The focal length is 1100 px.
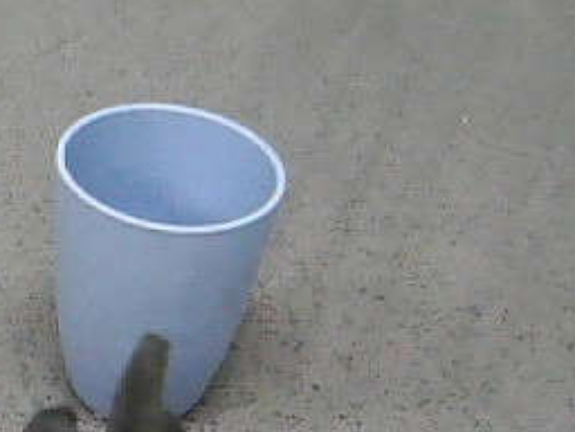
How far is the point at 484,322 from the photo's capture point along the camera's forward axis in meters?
0.508

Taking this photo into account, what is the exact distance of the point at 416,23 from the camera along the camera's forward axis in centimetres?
75.9

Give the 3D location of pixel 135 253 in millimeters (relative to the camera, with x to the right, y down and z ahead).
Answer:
(-48, 12, 348)

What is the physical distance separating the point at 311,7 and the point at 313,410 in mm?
380

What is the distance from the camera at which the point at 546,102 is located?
69.7 centimetres

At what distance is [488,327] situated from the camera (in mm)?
507

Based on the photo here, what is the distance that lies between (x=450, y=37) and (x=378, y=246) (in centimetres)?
25.5

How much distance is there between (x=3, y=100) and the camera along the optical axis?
588 millimetres

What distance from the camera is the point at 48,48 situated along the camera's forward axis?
0.643 meters

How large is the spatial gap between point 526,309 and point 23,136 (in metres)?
0.260

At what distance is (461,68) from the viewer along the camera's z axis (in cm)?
71.6

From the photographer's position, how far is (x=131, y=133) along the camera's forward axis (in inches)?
15.75

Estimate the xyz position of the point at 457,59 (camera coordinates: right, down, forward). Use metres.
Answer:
(0.105, -0.098, 0.725)

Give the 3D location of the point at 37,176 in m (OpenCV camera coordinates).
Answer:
(-0.123, -0.020, 0.536)

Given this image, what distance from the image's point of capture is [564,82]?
72.4cm

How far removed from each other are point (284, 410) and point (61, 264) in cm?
11.4
